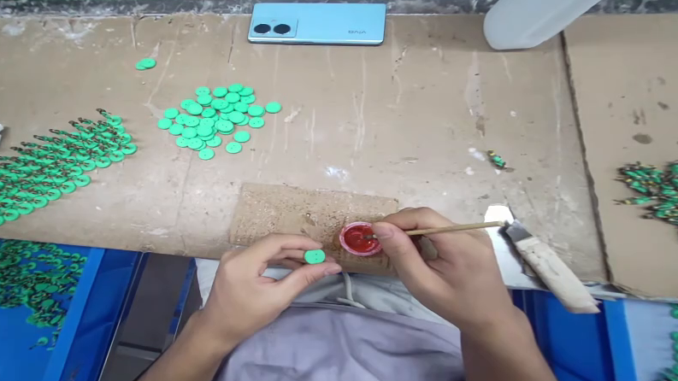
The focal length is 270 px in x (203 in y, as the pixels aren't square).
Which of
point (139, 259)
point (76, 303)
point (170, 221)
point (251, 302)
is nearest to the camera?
point (251, 302)

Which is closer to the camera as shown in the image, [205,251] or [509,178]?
[205,251]

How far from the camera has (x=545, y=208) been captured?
0.33 meters

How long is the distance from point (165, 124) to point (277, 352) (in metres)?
0.37

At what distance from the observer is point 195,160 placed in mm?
274

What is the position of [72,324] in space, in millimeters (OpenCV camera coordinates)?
(-364, 250, 303)

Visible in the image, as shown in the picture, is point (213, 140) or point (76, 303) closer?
point (213, 140)

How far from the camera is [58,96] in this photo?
25.6 cm

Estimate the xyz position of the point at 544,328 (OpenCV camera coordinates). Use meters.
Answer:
(0.305, 0.285, 0.537)

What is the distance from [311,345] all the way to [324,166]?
26.8 centimetres

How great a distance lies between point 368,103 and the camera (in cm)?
32.3

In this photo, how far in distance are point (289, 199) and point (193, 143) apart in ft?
0.45

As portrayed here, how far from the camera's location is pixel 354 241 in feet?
0.93

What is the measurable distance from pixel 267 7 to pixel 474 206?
15.30 inches

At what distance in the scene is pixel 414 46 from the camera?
0.34 metres

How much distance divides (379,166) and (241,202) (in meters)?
0.16

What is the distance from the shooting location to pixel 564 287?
304 millimetres

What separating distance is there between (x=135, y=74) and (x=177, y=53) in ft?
0.21

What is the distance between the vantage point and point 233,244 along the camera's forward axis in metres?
0.26

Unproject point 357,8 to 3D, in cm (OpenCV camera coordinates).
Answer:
(2.0, -28.9, 33.1)

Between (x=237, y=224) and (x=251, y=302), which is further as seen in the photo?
(x=237, y=224)

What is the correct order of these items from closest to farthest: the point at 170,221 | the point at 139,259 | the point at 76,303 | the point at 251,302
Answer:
1. the point at 251,302
2. the point at 170,221
3. the point at 76,303
4. the point at 139,259

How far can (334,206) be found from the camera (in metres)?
0.29
